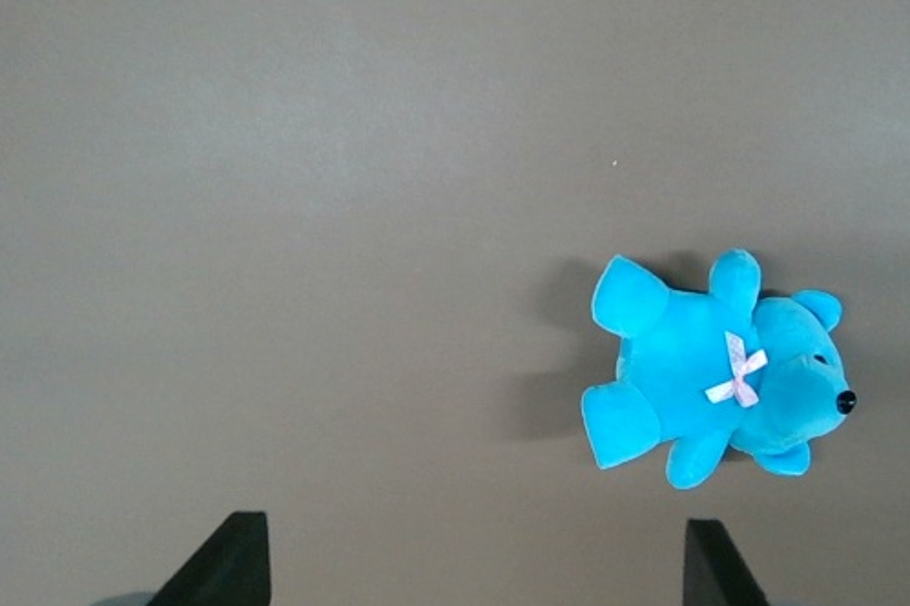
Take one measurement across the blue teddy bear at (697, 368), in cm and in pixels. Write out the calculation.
Real span ≈ 16.5 cm
Edges: (614, 374), (842, 360)
Span in pixels = sqrt((842 - 614)^2 + (374 - 360)^2) = 228 px
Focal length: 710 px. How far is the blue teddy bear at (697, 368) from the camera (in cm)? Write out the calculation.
Distance from the camera = focal length * real span / span in pixels = 710 * 16.5 / 228 = 51.4 cm
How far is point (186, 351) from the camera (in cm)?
56.7
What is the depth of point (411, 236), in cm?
54.5
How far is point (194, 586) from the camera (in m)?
0.12
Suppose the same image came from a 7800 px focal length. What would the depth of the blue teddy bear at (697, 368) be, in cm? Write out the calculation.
Distance from the camera = focal length * real span / span in pixels = 7800 * 16.5 / 228 = 564.5 cm
